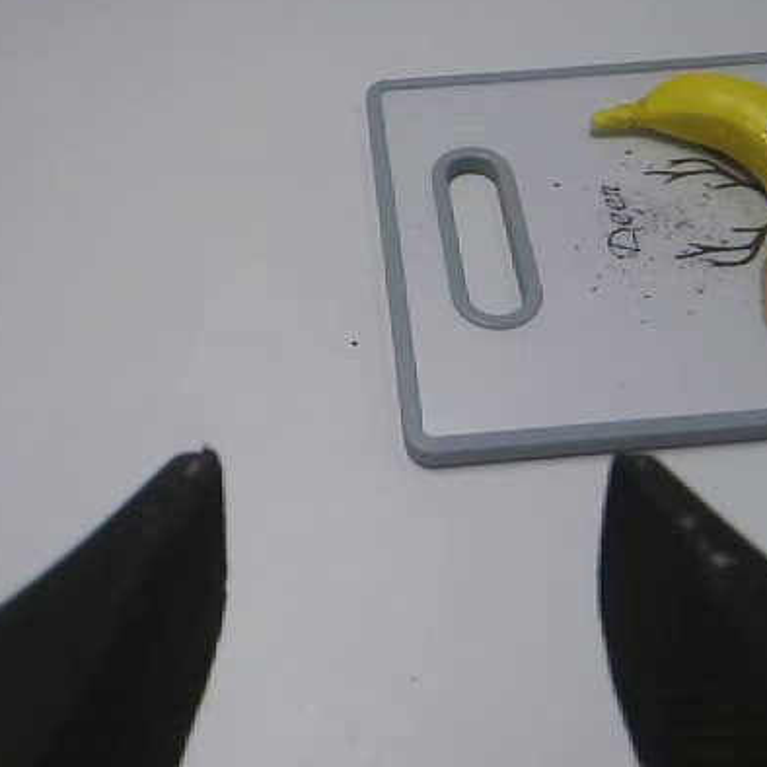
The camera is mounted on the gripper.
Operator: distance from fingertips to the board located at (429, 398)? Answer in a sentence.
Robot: Distance from the claw tips to the board located at (429, 398) is estimated at 27.3 centimeters.
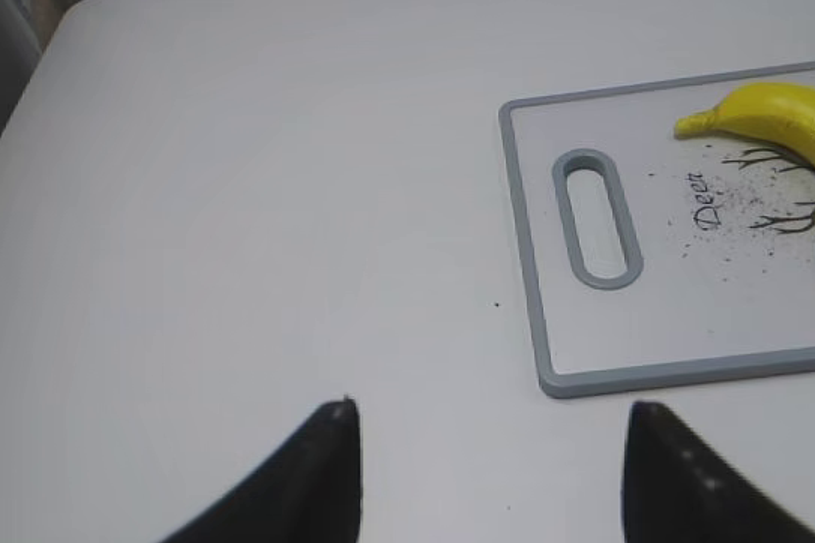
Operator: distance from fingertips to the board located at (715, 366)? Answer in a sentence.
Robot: Distance from the claw tips to the board located at (715, 366) is estimated at 27.7 centimeters.
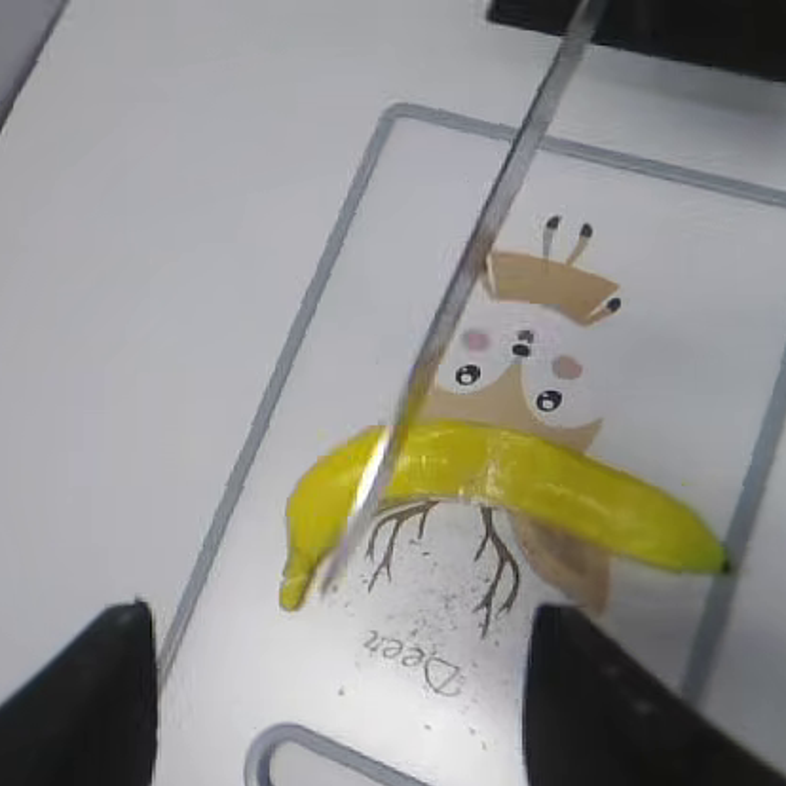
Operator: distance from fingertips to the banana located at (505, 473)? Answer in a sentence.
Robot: Distance from the claw tips to the banana located at (505, 473) is estimated at 27.4 centimeters.
